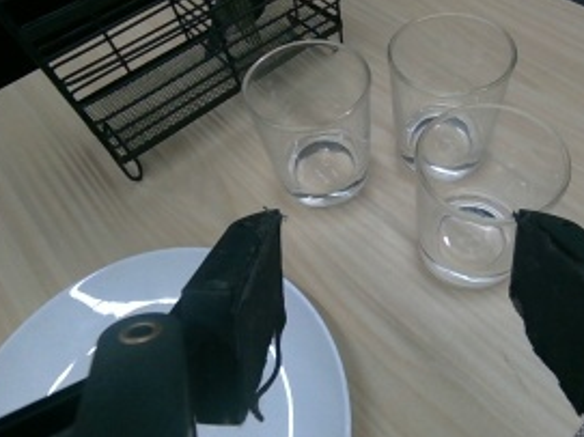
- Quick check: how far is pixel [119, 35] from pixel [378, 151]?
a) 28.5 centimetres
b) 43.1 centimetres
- a
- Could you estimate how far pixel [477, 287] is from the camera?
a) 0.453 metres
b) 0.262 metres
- b
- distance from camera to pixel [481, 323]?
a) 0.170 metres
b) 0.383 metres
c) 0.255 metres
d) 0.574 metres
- c
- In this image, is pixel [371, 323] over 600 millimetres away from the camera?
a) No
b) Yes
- a
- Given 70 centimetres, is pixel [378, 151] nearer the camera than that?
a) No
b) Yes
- b
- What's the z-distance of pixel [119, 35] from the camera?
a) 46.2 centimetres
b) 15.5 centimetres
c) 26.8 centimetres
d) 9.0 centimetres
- a
